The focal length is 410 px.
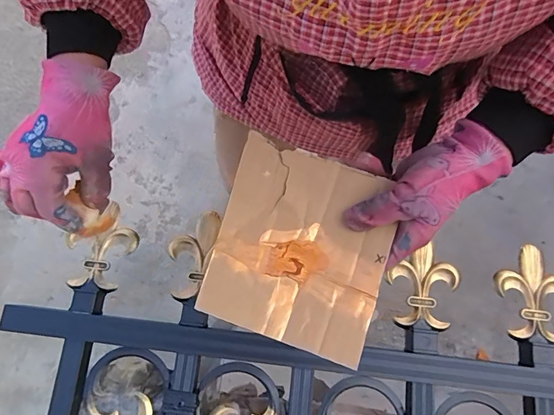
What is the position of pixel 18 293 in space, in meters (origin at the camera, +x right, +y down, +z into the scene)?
(-0.761, 0.255, 1.190)

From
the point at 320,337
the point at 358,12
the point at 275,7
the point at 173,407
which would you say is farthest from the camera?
the point at 173,407

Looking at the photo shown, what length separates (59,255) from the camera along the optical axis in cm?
123.9

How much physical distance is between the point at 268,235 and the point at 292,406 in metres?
0.233

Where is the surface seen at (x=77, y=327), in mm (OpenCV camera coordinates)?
(-236, 142, 481)

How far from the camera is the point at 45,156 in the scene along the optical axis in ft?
1.024

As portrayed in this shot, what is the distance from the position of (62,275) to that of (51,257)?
0.206 ft

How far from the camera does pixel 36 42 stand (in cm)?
144.3

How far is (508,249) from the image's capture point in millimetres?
1269

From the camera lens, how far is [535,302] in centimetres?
49.2

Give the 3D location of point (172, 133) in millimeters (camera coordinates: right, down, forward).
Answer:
(-340, -241, 1324)

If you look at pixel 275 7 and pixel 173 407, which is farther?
pixel 173 407

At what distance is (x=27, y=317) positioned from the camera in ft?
1.552

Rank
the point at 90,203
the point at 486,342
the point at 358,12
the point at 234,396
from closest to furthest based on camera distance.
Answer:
the point at 358,12
the point at 90,203
the point at 234,396
the point at 486,342

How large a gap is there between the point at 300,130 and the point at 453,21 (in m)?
0.228

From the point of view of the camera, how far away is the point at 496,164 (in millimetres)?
310

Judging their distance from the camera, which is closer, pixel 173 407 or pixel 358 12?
pixel 358 12

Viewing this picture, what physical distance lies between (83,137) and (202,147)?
983 mm

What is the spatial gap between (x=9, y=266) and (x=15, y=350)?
245mm

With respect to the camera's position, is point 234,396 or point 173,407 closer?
point 173,407

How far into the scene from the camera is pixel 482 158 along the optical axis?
31.2 cm

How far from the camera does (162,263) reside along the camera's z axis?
3.996ft

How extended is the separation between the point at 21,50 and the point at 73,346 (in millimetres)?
1353
